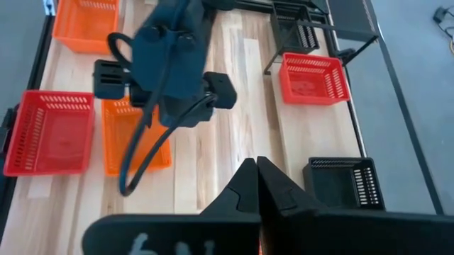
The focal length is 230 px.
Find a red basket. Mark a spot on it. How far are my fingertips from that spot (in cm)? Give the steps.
Where the fingertips would meet: at (253, 167), depth: about 10.9 cm
Red basket: at (311, 74), depth: about 59.2 cm
Ahead = object depth - fingertip depth = 59.2 - 10.9 = 48.3 cm
Right of the fingertips: about 19.7 cm
Down from the fingertips: about -16.0 cm
Distance = sqrt(ahead^2 + right^2 + down^2) = sqrt(48.3^2 + 19.7^2 + (-16.0)^2) = 54.6 cm
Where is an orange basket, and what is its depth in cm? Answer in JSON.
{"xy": [87, 17], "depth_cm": 55.5}
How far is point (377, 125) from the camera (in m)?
1.752
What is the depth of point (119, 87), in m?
0.267
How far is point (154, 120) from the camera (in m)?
0.503
